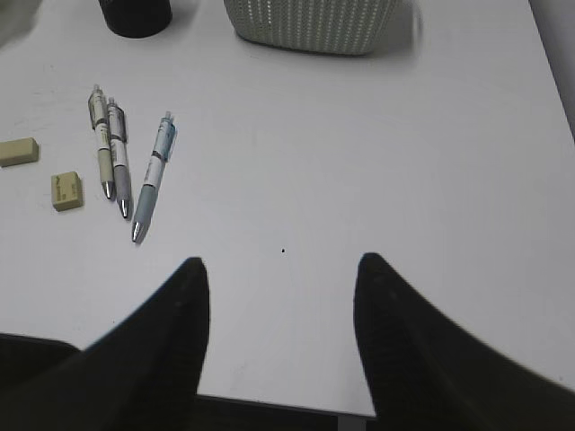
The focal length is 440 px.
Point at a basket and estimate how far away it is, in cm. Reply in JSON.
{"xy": [310, 21], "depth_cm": 45.4}
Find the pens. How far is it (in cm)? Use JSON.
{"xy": [154, 175], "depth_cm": 38.8}
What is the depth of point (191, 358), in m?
0.099
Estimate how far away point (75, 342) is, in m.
0.315
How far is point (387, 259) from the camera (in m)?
0.357
